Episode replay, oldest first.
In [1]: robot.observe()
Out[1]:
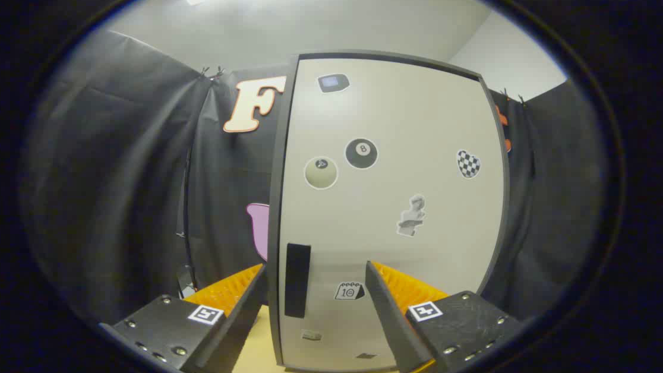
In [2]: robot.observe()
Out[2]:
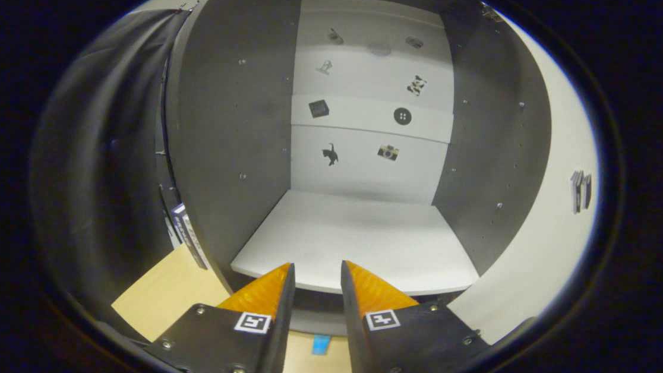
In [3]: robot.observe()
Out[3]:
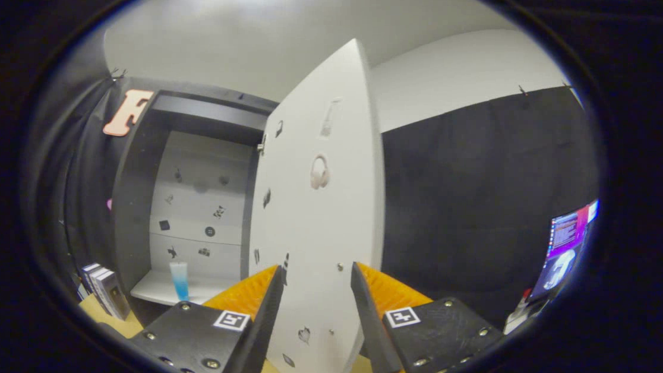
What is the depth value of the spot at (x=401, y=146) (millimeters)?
around 1091 mm
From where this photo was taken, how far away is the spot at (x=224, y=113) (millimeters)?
around 545 mm
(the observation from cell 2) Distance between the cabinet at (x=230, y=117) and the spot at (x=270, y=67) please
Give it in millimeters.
around 149 mm
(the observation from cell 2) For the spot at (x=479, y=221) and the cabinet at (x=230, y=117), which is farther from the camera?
the spot at (x=479, y=221)
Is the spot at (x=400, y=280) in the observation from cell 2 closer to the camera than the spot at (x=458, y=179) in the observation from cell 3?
yes
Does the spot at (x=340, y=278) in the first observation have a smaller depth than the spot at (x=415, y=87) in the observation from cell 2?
yes
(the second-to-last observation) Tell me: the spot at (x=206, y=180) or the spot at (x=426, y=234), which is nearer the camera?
the spot at (x=206, y=180)
